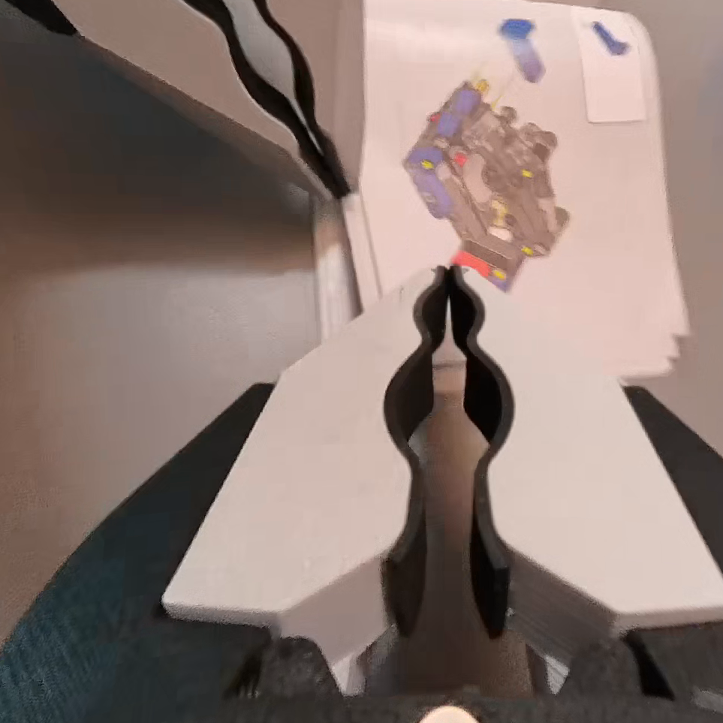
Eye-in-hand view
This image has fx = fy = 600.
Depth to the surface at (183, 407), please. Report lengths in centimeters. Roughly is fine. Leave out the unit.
15
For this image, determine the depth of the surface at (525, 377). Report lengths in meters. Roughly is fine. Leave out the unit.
0.09
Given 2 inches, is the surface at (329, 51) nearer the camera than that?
No
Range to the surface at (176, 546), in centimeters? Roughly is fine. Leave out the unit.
8
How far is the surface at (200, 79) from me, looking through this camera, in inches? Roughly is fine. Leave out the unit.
5
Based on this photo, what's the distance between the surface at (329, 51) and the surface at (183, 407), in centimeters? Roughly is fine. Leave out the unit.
9
